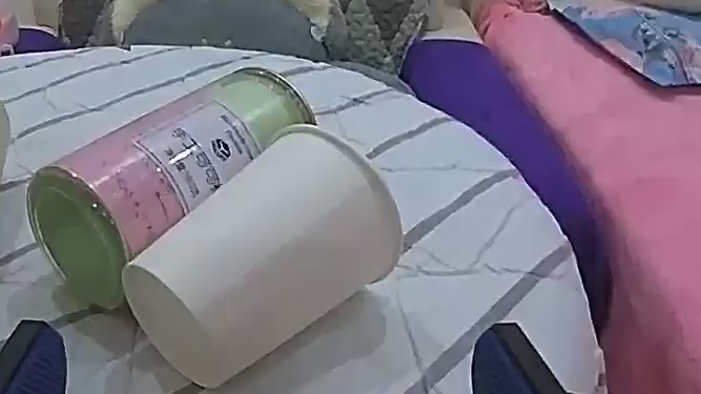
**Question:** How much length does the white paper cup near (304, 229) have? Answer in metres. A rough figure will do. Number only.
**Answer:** 0.10

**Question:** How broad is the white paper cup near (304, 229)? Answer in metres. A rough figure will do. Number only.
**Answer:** 0.06

